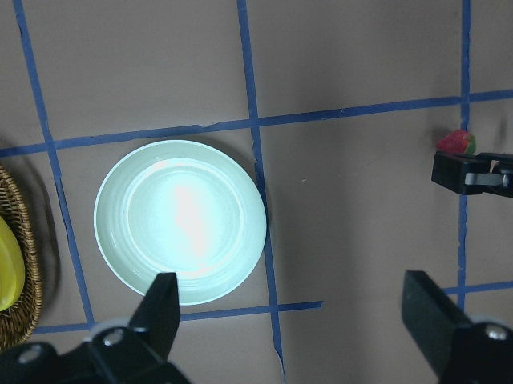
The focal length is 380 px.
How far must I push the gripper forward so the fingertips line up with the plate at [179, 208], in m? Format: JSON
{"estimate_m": 0.280}
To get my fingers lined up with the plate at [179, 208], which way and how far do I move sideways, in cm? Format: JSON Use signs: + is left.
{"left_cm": 11.7}
